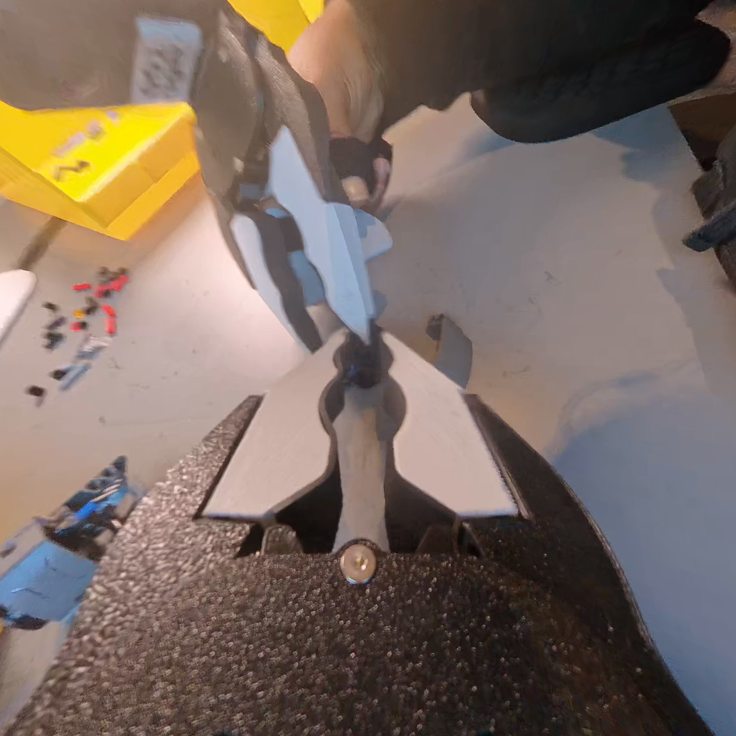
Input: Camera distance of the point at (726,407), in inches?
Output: Looks like 5.8 inches.
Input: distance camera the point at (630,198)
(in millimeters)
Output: Looks like 211 millimeters.
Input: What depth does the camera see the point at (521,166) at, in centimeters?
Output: Around 24.6 centimeters.
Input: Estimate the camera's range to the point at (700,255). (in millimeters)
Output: Depth: 183 millimeters.
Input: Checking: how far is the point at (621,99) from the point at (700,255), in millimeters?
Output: Roughly 151 millimeters in a straight line.
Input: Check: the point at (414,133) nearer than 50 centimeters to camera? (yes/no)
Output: yes
